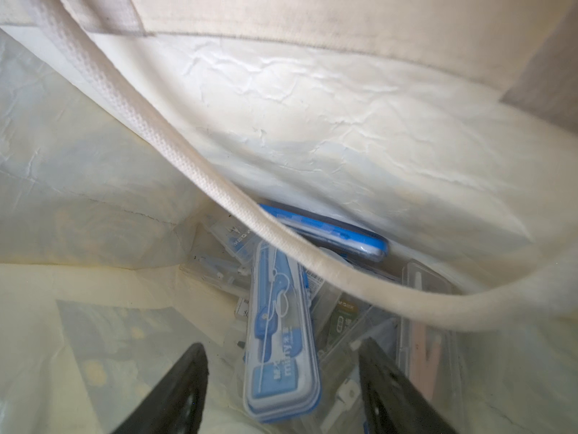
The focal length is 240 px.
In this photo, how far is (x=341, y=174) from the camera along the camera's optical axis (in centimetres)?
14.3

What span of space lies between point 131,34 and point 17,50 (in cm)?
10.5

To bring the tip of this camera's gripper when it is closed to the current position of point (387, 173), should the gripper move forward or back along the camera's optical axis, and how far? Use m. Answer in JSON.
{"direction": "forward", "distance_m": 0.020}

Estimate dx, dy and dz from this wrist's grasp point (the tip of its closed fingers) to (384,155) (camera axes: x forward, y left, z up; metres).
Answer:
(0.010, -0.044, 0.075)

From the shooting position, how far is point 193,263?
0.327 metres

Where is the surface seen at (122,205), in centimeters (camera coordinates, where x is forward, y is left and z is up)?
(21.7, 15.4, 1.0)

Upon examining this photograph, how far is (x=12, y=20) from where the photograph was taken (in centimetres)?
11.3

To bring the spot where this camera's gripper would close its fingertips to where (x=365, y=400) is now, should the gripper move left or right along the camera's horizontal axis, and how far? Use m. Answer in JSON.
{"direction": "right", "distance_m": 0.030}

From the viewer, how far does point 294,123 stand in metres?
0.113

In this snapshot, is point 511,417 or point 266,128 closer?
point 266,128

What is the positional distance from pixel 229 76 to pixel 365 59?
5.4 cm

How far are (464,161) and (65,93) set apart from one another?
229 mm

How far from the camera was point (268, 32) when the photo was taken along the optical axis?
75 mm

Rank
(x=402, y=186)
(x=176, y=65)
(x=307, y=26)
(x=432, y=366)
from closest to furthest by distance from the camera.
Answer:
1. (x=307, y=26)
2. (x=176, y=65)
3. (x=402, y=186)
4. (x=432, y=366)

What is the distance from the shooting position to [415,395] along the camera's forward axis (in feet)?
0.219

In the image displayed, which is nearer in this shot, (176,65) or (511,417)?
(176,65)

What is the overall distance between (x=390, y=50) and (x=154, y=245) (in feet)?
0.910

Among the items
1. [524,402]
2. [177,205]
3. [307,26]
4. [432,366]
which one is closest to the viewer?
[307,26]

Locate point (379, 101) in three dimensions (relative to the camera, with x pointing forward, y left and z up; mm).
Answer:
(83, -30, 37)

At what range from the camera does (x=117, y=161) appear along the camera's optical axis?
0.200 metres

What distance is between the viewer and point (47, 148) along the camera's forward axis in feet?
0.517

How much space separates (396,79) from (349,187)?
8.6 cm

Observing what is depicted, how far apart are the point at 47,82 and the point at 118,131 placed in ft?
0.162

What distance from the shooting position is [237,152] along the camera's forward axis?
0.169 meters

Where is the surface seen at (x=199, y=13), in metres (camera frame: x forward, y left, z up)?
(0.077, 0.029, 0.061)

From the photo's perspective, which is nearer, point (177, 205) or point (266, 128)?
point (266, 128)

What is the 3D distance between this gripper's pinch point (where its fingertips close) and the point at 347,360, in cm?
12.3
